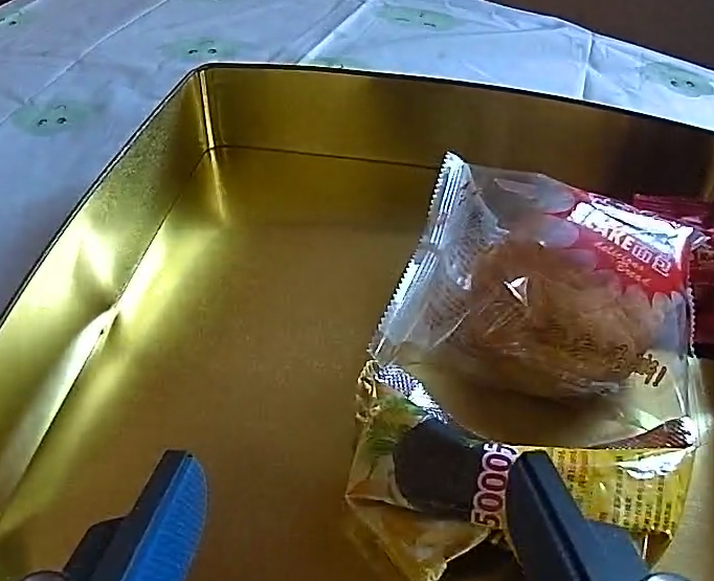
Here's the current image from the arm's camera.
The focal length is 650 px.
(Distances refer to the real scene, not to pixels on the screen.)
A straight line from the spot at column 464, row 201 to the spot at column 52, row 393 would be 18.1 centimeters long.
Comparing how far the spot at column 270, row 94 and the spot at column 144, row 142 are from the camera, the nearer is the spot at column 144, row 142.
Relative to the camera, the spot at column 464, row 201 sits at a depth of 26.2 centimeters.
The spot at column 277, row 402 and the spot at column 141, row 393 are 5.3 centimeters apart.
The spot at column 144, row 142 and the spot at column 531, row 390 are 19.2 centimeters apart.
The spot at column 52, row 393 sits 22.3 centimeters from the camera.
